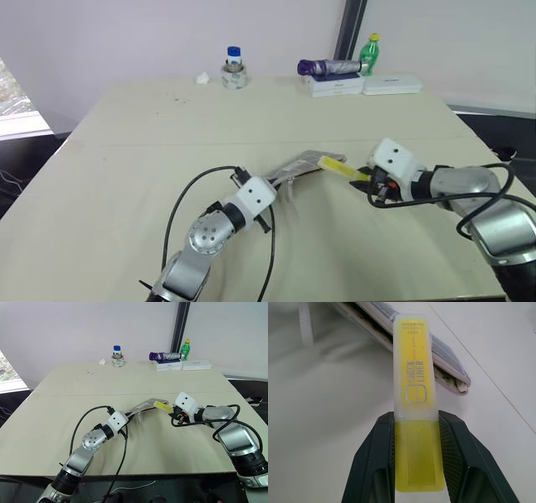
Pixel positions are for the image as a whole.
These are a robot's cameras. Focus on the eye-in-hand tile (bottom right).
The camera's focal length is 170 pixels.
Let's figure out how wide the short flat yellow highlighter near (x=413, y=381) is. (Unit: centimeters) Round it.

2 cm

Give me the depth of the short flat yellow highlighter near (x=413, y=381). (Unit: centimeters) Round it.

10 cm

